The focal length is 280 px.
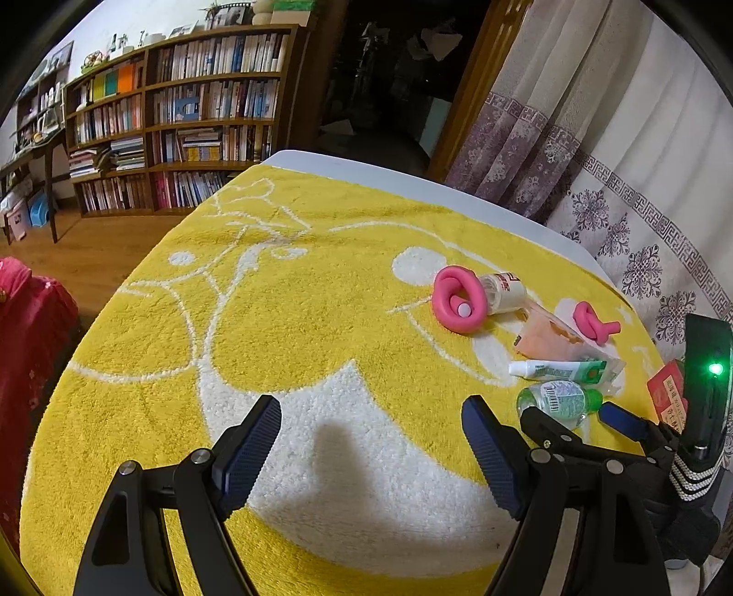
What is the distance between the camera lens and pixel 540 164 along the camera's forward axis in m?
0.570

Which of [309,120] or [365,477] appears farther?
[309,120]

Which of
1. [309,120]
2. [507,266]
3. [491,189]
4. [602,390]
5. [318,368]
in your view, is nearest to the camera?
[318,368]

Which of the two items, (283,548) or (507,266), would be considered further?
(507,266)

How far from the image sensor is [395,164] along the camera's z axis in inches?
97.92

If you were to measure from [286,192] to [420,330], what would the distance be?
0.802 ft

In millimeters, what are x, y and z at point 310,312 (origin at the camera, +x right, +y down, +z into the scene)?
(-42, -7, 194)

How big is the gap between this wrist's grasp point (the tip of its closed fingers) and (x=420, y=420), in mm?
46

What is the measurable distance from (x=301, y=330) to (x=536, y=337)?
191 mm

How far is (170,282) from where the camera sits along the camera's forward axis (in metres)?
0.177

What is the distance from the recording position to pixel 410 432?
15.1 cm

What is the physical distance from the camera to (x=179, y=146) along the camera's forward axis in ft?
3.326

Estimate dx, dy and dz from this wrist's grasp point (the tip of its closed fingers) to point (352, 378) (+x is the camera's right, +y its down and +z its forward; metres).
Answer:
(-0.011, -0.002, 0.036)

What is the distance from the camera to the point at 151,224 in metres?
1.206

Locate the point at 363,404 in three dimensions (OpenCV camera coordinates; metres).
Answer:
(-0.004, 0.046, 0.157)

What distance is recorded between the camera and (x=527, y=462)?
0.069m

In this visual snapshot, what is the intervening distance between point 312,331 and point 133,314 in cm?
13.6

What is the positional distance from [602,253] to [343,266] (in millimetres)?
692

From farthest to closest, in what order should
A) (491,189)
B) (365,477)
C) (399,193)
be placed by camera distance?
1. (491,189)
2. (399,193)
3. (365,477)

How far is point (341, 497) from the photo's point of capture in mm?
117

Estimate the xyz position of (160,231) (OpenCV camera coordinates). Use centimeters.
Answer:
(-117.9, -51.3, 118.8)

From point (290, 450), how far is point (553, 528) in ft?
0.395

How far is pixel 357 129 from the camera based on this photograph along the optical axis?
295.9 cm

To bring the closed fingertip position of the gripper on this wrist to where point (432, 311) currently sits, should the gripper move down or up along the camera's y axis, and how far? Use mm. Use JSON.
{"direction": "up", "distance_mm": 44}

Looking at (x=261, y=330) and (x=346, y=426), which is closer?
(x=346, y=426)

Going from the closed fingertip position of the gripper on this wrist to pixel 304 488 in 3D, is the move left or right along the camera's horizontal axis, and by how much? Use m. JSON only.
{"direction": "left", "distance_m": 0.032}

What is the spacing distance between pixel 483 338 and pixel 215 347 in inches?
7.93
